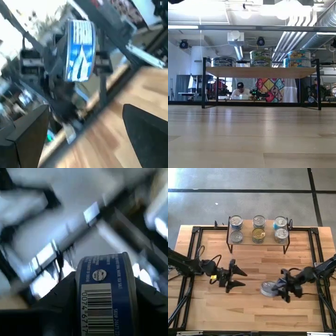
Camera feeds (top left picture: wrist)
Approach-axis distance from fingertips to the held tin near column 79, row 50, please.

10.2 cm

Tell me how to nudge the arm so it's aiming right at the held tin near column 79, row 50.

0.4 cm to the left and 3.1 cm up

